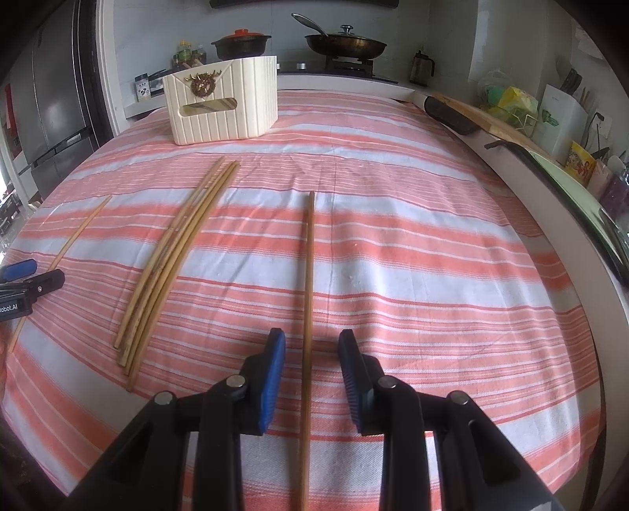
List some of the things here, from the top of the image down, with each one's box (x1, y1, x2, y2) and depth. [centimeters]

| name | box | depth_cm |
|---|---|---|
| gas stove | [278, 57, 398, 84] | 66.8 |
| wooden chopstick | [113, 156, 225, 349] | 19.4 |
| wooden chopstick | [127, 162, 240, 392] | 13.6 |
| wooden chopstick | [119, 165, 230, 374] | 12.0 |

